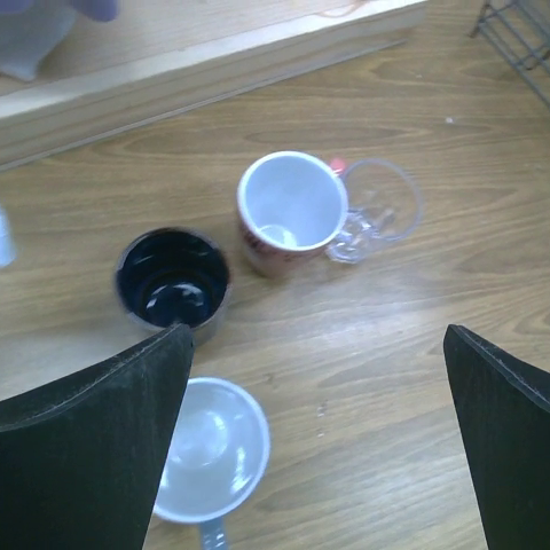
Relative to the hand, does the pinkish mug seen at <291, 195> fall on the left or right? left
Looking at this photo, what's the depth of the pinkish mug seen at <291, 195>? [metres] 0.317 m
